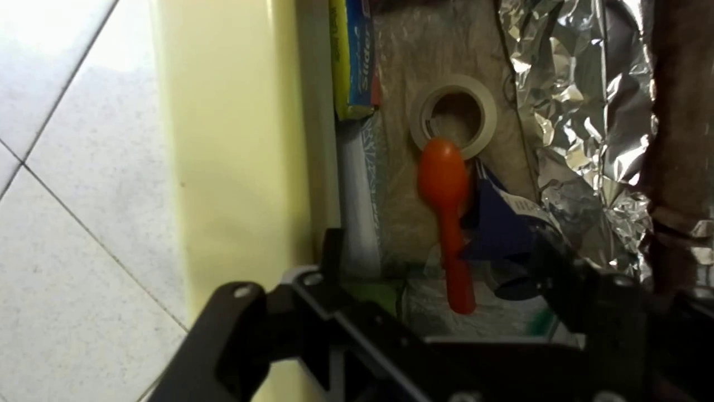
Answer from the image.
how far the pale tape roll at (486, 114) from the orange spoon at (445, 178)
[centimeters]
4.9 centimeters

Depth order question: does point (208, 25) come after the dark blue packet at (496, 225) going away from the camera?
nope

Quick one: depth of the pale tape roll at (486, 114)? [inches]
10.5 inches

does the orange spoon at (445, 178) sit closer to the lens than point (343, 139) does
yep

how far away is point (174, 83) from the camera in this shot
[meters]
0.148 meters

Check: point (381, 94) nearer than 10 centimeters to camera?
nope

